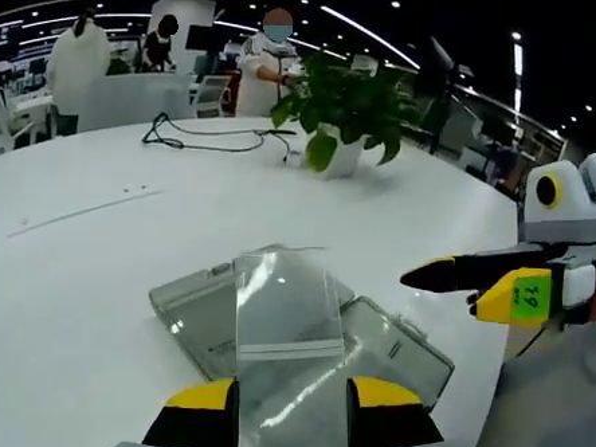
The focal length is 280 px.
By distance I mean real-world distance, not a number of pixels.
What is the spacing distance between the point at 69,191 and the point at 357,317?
520 millimetres

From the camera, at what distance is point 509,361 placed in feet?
0.864

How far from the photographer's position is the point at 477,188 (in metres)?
1.197

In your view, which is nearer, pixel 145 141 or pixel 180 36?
pixel 145 141

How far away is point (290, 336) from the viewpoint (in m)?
0.134

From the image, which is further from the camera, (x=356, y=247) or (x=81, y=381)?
(x=356, y=247)

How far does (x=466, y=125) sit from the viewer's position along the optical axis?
4.379m

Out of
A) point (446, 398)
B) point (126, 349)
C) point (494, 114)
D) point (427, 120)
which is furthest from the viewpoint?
point (494, 114)

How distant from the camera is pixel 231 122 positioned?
1053mm

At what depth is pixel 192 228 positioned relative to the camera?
0.374 m

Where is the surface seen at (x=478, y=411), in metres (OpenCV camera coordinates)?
(0.191, 0.186, 0.200)

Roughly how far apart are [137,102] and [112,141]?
331 millimetres

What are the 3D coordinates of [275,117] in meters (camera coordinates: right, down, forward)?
(-0.048, -0.239, 0.606)

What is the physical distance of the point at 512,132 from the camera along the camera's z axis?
3816 mm

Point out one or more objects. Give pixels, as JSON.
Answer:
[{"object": "clear divider", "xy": [290, 340]}]

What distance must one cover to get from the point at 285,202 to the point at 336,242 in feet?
0.441

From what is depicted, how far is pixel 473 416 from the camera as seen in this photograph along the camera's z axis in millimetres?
194

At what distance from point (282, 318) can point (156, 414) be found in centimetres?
13.2
